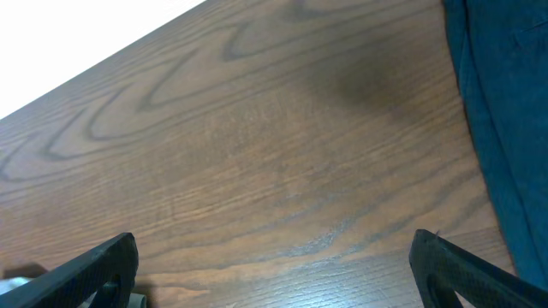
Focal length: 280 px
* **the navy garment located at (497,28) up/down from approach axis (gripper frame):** 70 millimeters up
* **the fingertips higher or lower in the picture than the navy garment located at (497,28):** lower
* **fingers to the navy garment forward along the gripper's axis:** 185 millimeters
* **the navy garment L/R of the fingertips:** right
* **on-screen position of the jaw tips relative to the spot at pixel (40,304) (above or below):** above
